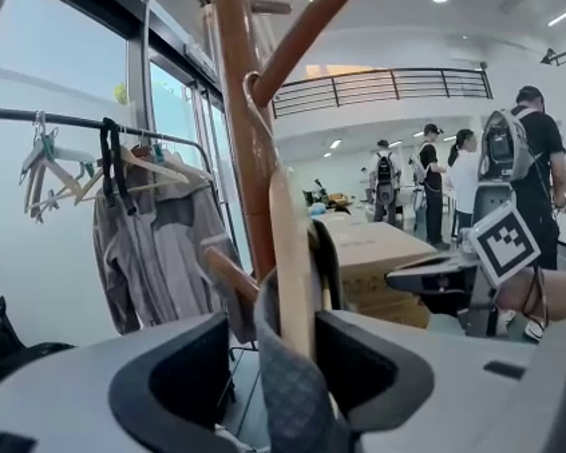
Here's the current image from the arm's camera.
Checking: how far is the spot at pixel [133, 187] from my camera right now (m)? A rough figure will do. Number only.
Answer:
0.52
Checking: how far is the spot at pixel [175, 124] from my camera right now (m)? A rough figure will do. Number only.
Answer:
1.36
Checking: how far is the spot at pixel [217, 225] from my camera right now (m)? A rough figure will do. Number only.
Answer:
0.67
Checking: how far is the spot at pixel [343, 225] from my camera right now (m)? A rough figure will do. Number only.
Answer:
0.82
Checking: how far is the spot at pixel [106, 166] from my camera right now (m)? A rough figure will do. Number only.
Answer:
0.47
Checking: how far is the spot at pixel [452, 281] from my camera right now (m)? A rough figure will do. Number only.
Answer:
0.20
